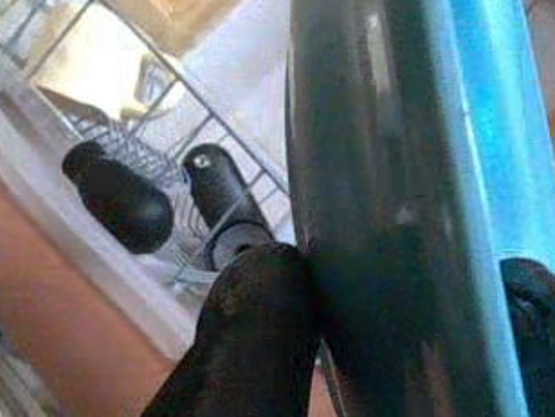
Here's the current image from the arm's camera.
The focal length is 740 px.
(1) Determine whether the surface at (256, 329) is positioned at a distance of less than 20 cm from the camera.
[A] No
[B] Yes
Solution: B
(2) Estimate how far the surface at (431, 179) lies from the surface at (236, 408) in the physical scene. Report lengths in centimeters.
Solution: 3 cm
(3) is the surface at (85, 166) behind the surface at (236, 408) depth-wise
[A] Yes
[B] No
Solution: A
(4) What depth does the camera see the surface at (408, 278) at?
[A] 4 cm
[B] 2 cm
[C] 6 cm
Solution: C
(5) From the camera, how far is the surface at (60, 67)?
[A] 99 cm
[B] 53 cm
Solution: B
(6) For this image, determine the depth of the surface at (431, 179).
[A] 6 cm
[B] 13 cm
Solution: A
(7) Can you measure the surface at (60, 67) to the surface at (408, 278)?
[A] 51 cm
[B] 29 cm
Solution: A
